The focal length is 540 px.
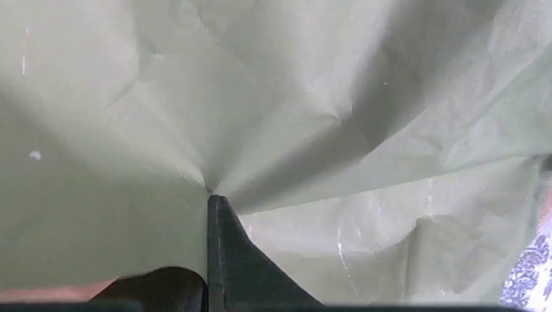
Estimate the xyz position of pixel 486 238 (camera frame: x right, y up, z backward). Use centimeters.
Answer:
(9.4, -3.7, -25.4)

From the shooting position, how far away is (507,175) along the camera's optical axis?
0.246m

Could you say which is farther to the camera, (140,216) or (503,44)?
(503,44)

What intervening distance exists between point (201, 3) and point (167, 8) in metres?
0.010

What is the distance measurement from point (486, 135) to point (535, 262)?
11.6cm

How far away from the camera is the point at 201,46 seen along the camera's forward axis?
0.153 m

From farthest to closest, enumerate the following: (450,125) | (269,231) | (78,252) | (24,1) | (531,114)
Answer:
(531,114) > (450,125) > (269,231) > (78,252) > (24,1)

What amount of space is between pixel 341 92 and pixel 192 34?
0.060 metres

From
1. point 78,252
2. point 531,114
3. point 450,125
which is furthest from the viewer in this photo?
point 531,114

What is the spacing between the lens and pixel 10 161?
127mm

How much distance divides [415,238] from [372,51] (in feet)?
0.265

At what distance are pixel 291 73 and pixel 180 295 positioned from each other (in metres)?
0.105

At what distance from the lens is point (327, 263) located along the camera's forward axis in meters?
0.199

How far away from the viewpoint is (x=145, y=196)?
152mm

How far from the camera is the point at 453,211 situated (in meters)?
0.237

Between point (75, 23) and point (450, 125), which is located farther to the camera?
point (450, 125)

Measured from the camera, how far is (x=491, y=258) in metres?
0.259

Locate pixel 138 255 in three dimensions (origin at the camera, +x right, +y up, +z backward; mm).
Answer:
(-41, -29, -155)

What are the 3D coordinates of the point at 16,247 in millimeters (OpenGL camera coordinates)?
(-68, -24, -135)

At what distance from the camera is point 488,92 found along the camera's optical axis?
0.220 m

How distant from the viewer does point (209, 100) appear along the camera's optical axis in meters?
0.159

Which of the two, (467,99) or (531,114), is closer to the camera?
(467,99)

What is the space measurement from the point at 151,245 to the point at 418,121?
11.1 centimetres
